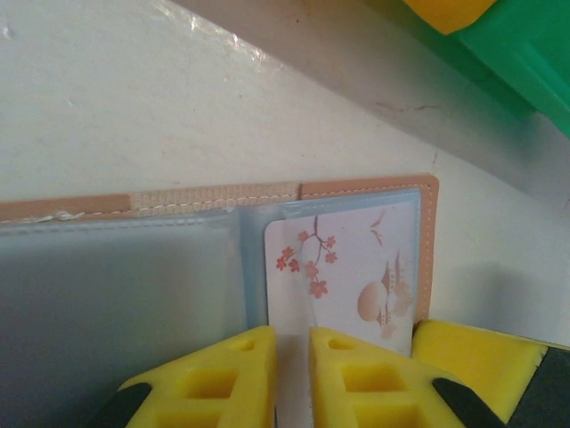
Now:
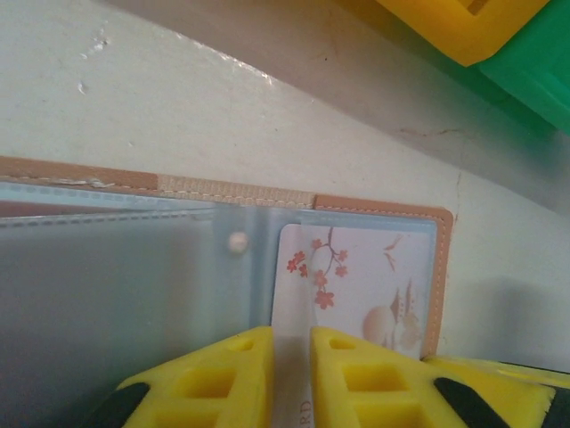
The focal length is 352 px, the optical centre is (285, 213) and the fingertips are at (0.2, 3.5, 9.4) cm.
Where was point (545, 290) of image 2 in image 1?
[531, 276]
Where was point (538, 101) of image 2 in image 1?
[518, 75]
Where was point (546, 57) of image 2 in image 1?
[528, 27]
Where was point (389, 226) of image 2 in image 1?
[373, 202]
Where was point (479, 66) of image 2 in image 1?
[459, 34]
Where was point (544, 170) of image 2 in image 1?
[521, 153]
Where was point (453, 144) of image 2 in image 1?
[431, 121]
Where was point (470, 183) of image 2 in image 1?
[447, 163]
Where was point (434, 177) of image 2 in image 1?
[410, 155]
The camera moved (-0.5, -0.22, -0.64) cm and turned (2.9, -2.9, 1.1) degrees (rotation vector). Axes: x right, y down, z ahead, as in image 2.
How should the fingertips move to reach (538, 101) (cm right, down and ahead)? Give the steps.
In image 1: (518, 75)
Lens distortion: small
With the camera's turn undone = (518, 75) rotated by (-2.9, 2.9, -1.1) degrees = (537, 86)
Parallax in y = 86 - 101 = -15 px
Pixels from centre = 86 - 213 = -127 px
Depth = (focal length * move down - pixels from centre * move ahead) / parallax = (352 * (-0.22) - (-127) * (-0.64)) / (-15) = (-77.44 - 81.28) / (-15) = -158.72 / (-15) = 10.6 cm
Right of the camera = (x - centre x) * depth / focal length = (538 - 285) * 10.6 / 352 = 7.6 cm
Down from the camera = (y - centre y) * depth / focal length = (101 - 213) * 10.6 / 352 = -3.4 cm
From the fingertips = (right, down, depth) - fingertips = (7.6, -3.4, 10.6) - (0.2, 3.5, 9.4) = (7.4, -6.9, 1.2) cm
Would closing now pinch that exact spot? no
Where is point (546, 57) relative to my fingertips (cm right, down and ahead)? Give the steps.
In image 1: (528, 27)
Lens distortion: small
With the camera's turn undone = (528, 27) rotated by (-2.9, 2.9, -1.1) degrees = (545, 38)
Parallax in y = 38 - 57 = -19 px
Pixels from centre = 38 - 213 = -175 px
Depth = (focal length * move down - pixels from centre * move ahead) / parallax = (352 * (-0.22) - (-175) * (-0.64)) / (-19) = (-77.44 - 112) / (-19) = -189.44 / (-19) = 10.0 cm
Right of the camera ~ 7.5 cm
Down from the camera ~ -4.5 cm
From the fingertips = (right, down, depth) - fingertips = (7.5, -4.5, 10.0) - (0.2, 3.5, 9.4) = (7.3, -8.0, 0.6) cm
Would closing now pinch that exact spot? no
